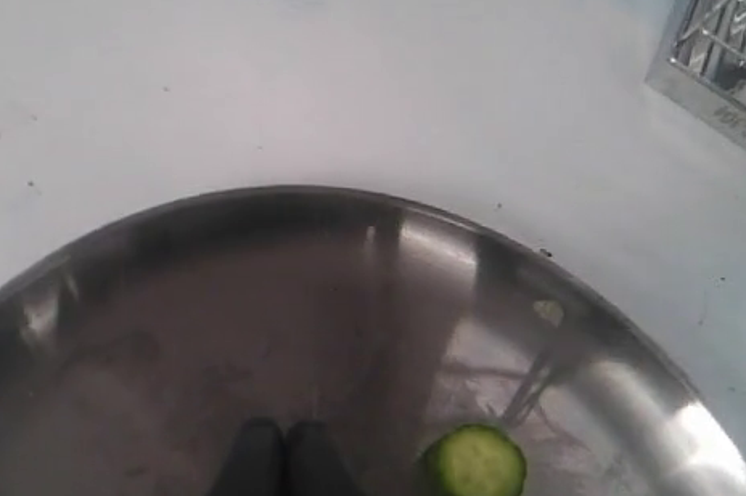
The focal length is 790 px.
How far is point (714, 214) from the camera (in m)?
0.321
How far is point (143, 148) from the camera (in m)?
0.249
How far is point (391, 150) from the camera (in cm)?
28.0
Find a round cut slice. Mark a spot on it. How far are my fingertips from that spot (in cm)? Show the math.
Where the fingertips would meet: pixel (284, 478), depth ≈ 12.0 cm
Round cut slice: pixel (473, 469), depth ≈ 21.5 cm
Ahead = object depth − fingertip depth = 21.5 − 12.0 = 9.5 cm
Right of the fingertips ≈ 5.2 cm
Down from the fingertips ≈ 2.3 cm
Total distance = √(ahead² + right² + down²) = √(9.5² + 5.2² + 2.3²) = 11.1 cm
